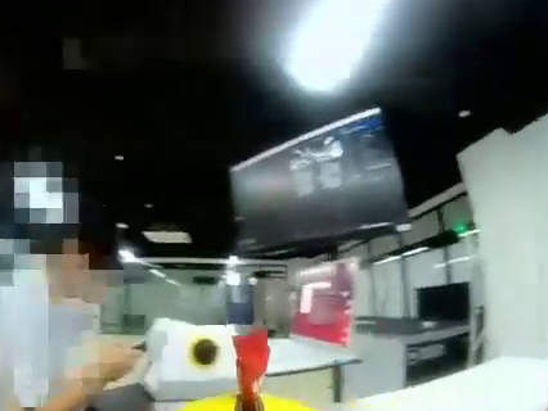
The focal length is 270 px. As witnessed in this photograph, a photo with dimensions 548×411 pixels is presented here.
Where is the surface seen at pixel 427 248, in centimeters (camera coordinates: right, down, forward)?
(235.2, 52.8, 365.4)

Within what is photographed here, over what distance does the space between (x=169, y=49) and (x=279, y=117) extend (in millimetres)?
1128

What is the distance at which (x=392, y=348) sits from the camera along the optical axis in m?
1.846

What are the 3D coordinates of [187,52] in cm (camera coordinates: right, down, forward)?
(-57.0, -114.5, 166.8)

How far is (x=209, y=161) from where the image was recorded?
2941 millimetres

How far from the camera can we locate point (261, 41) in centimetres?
164.8

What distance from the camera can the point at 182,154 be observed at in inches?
109.25

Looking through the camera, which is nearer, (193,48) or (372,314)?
(193,48)

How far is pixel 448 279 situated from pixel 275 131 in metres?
2.952

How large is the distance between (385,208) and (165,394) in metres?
0.603

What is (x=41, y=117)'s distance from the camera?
1.791 m

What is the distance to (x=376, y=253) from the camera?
4917 millimetres

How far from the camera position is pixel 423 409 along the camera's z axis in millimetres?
421

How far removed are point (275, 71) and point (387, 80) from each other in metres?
0.871

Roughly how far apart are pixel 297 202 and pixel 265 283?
480.5 centimetres

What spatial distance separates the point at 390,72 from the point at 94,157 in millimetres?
2977

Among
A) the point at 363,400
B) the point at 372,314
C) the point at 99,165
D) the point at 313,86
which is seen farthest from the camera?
the point at 372,314

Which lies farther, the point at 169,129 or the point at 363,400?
the point at 169,129

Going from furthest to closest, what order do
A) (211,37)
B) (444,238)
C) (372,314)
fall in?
(372,314) → (444,238) → (211,37)

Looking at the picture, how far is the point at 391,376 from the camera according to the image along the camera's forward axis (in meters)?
1.759

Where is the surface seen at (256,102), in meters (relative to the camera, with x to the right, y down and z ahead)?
(-0.128, -0.892, 2.205)

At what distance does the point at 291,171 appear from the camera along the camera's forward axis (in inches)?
33.27

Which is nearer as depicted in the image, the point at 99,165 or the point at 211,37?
the point at 211,37
